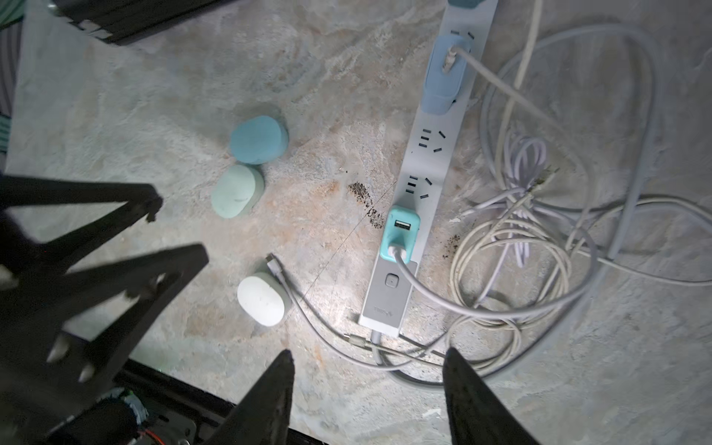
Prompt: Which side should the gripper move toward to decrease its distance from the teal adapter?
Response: right

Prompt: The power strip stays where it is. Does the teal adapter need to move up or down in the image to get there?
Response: up

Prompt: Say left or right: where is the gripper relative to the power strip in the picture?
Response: left

